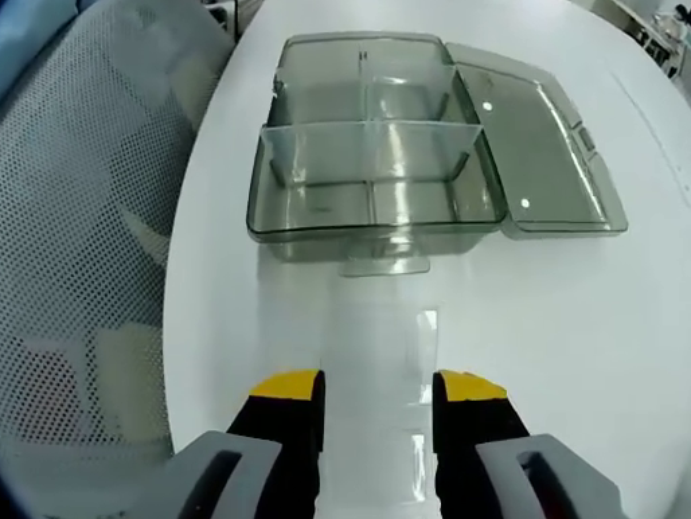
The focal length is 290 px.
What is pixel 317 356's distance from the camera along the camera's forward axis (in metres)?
0.143

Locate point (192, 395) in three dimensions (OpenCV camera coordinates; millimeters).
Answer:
(-92, 80, 137)

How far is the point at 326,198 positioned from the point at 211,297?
91mm

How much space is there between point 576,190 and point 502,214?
87 millimetres

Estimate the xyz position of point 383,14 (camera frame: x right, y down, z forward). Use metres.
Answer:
(0.036, -0.296, 0.248)

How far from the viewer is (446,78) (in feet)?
0.473

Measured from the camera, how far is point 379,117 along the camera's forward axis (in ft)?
0.611

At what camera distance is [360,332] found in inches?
5.72

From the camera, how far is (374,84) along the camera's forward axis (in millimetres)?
199

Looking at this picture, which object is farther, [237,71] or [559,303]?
[237,71]

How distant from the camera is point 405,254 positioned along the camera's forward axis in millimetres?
156

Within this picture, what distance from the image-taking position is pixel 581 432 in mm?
112

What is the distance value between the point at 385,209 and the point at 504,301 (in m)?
0.090

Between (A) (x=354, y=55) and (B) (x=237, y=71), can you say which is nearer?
(A) (x=354, y=55)

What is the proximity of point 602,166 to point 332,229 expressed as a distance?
0.657ft

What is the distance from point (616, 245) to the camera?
149 mm

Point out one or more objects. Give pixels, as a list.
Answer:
- mesh chair (70, 254)

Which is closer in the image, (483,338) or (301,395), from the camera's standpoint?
(301,395)
